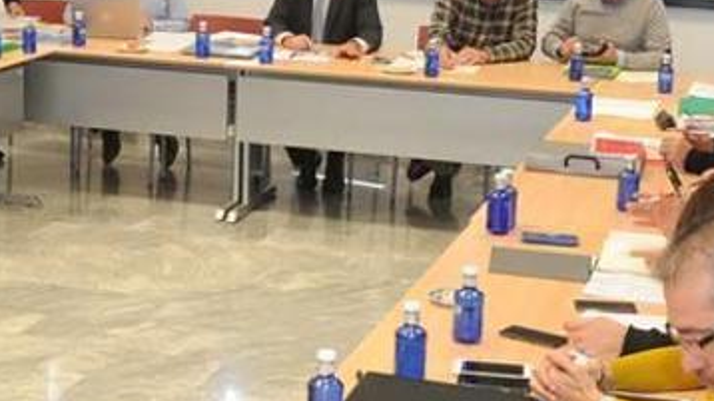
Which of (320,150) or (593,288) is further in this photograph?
(320,150)

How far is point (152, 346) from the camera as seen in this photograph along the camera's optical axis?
5.73 metres

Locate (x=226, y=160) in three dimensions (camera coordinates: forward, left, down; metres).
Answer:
(8.91, 0.68, -0.21)

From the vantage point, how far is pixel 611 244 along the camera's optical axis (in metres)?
4.42

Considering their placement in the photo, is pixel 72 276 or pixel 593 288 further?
pixel 72 276

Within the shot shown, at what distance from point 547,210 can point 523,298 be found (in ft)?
3.21

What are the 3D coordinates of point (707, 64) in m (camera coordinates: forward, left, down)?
(9.10, -1.79, -0.69)

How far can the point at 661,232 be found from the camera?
15.1 ft

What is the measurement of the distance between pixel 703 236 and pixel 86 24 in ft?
20.4

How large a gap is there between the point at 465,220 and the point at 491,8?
1.01 metres

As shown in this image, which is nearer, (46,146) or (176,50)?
(176,50)

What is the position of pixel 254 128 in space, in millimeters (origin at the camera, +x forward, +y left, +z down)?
(7590, 453, -317)

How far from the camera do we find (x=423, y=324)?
146 inches

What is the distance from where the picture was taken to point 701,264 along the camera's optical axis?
7.20ft

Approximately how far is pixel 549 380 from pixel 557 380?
0.02m

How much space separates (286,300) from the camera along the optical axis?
6374 millimetres

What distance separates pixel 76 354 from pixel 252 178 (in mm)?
2709

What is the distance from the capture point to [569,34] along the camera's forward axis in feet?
26.7

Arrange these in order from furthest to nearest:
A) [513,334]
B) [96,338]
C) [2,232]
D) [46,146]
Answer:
1. [46,146]
2. [2,232]
3. [96,338]
4. [513,334]

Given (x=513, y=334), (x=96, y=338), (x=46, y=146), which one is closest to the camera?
(x=513, y=334)

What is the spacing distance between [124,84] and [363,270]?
1.61m

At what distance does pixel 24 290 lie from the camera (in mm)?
6342

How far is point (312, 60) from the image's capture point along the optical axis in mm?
7706
